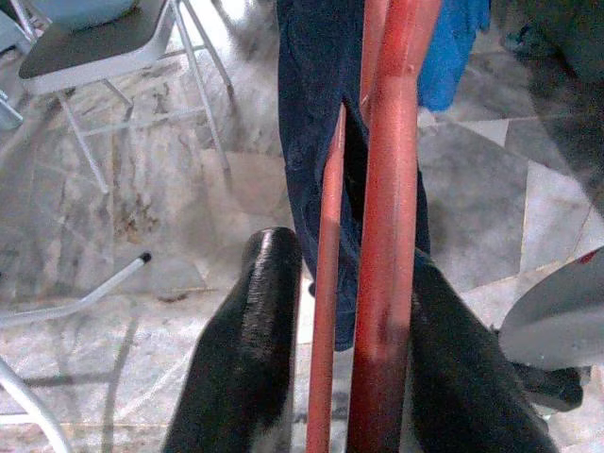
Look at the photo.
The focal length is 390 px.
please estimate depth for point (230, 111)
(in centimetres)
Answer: Around 128.0 centimetres.
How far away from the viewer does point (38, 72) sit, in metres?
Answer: The camera is 0.868 metres from point (38, 72).
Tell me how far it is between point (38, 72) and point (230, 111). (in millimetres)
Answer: approx 547 millimetres
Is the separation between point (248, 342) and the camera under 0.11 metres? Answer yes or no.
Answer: Yes.
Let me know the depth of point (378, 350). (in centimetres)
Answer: That's 6.3 centimetres.
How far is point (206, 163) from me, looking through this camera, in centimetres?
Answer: Approximately 116.2 centimetres.
